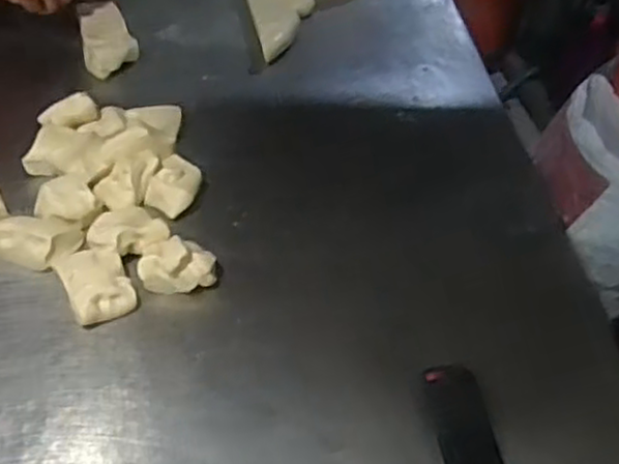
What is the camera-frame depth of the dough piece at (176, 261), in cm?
70.5
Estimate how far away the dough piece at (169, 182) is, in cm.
79.3
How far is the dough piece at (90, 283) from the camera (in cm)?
69.5
